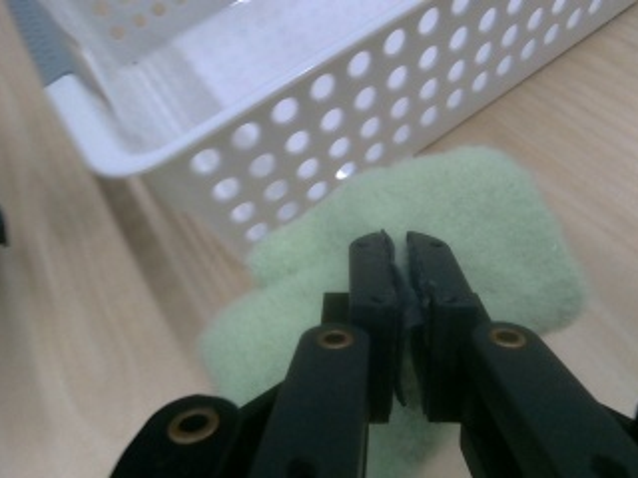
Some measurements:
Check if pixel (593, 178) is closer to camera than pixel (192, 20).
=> Yes
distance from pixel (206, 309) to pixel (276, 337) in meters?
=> 0.057m
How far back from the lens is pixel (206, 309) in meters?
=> 0.196m
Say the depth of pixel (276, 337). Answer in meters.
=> 0.151m
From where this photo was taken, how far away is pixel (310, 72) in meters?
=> 0.132m
